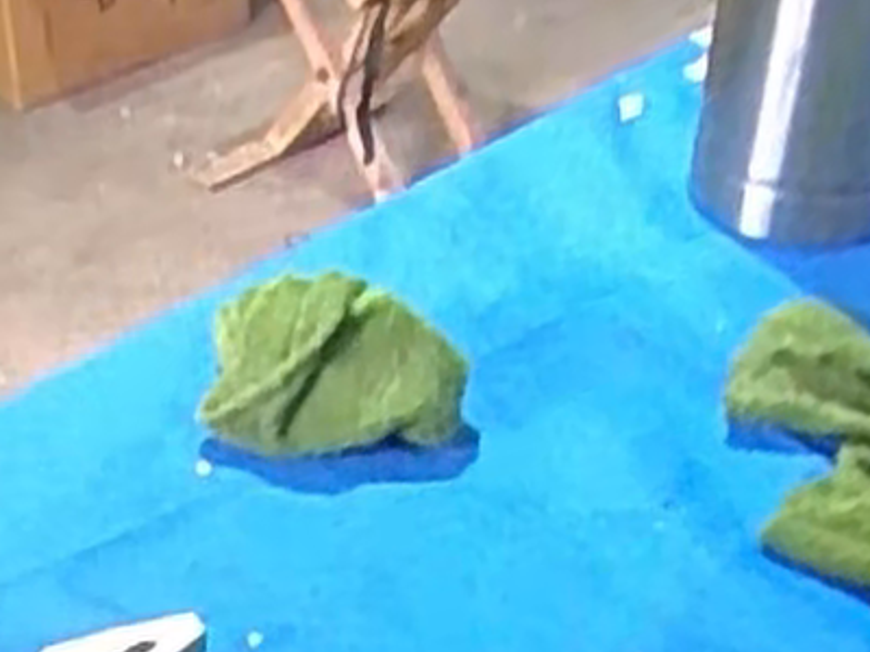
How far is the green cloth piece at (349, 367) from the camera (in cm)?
55.2
